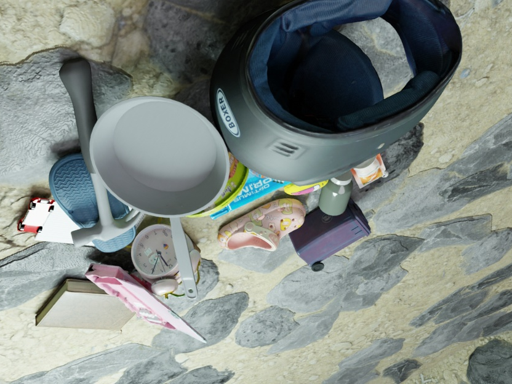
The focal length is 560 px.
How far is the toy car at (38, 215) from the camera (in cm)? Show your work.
Opposite edges: (46, 198), (26, 232)
Physical span ≈ 6.7 cm
Span in the image = √((46 - 26)² + (232 - 198)²) = 39 px
Distance from the camera = focal length × physical span / span in the image = 560 × 6.7 / 39 = 96.2 cm
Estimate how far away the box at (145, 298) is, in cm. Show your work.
Opposite edges: (95, 263), (204, 343)
Physical span ≈ 26.9 cm
Span in the image = √((204 - 95)² + (343 - 263)²) = 135 px
Distance from the camera = focal length × physical span / span in the image = 560 × 26.9 / 135 = 111.6 cm
